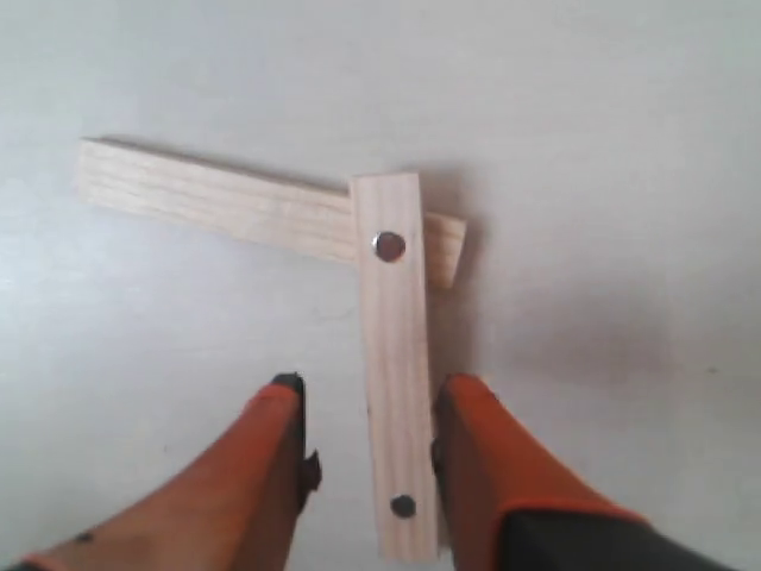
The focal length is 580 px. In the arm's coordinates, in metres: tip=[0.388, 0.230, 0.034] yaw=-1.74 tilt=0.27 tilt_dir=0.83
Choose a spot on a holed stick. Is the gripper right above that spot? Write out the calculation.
Holed stick: pixel (392, 358)
Where the gripper would land: (399, 367)
Error right in the picture ≈ -0.001 m
Error up in the picture ≈ 0.002 m
Picture right, in the arm's axes = (cos(yaw), sin(yaw)) = (cos(-1.74), sin(-1.74)) = (-0.168, -0.986)
Picture up, in the arm's axes = (-sin(yaw), cos(yaw)) = (0.986, -0.168)
Move = error right × picture right + error up × picture up = -0.001 × (-0.168, -0.986) + 0.002 × (0.986, -0.168) = (0.002, 0.001) m
New position = tip + move = (0.388, 0.230) + (0.002, 0.001) = (0.390, 0.231) m
Distance to move = √(0.002² + 0.001²) = 0.002 m
Lined up (within 0.02 m)? 0.002 < 0.02, so yes
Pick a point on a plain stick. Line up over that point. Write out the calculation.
Plain stick: pixel (220, 200)
Where the gripper would land: (399, 367)
Error right in the picture ≈ -0.052 m
Error up in the picture ≈ 0.038 m
Picture right, in the arm's axes = (cos(yaw), sin(yaw)) = (cos(-1.74), sin(-1.74)) = (-0.168, -0.986)
Picture up, in the arm's axes = (-sin(yaw), cos(yaw)) = (0.986, -0.168)
Move = error right × picture right + error up × picture up = -0.052 × (-0.168, -0.986) + 0.038 × (0.986, -0.168) = (0.046, 0.045) m
New position = tip + move = (0.388, 0.230) + (0.046, 0.045) = (0.434, 0.275) m
Distance to move = √(0.046² + 0.045²) = 0.064 m
Lined up already (within 0.02 m)? 0.064 ≥ 0.02, so no
